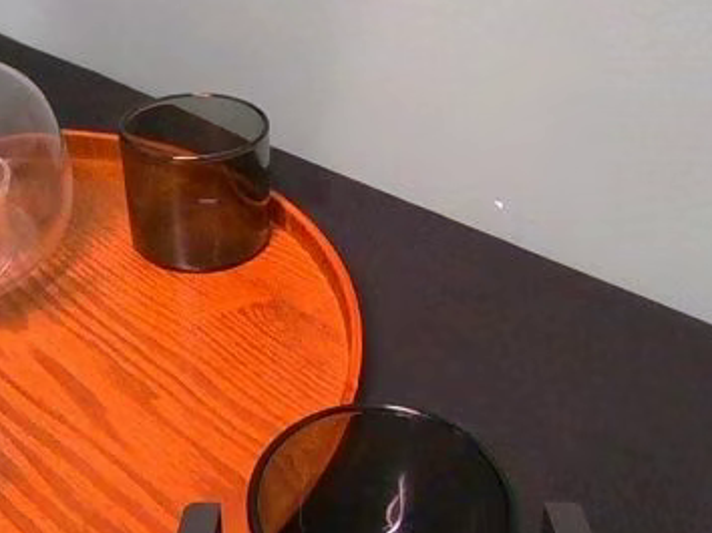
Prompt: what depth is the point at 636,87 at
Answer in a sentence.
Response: The camera sees the point at 636,87 at a depth of 13.2 in.

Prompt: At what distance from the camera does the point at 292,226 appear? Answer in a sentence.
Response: In this image, the depth of the point at 292,226 is roughly 14.8 in.

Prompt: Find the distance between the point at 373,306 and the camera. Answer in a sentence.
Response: The distance from the camera to the point at 373,306 is 13.7 in.

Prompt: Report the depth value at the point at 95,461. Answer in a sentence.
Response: Seen from the camera, the point at 95,461 lies at a depth of 10.3 in.

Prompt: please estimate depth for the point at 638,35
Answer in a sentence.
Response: From the lens, the point at 638,35 is about 12.9 in away.

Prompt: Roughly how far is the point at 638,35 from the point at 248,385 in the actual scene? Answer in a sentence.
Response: The Euclidean distance from the point at 638,35 to the point at 248,385 measures 8.3 in.

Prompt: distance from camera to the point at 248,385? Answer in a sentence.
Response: From where the picture was taken, the point at 248,385 is about 11.6 in away.

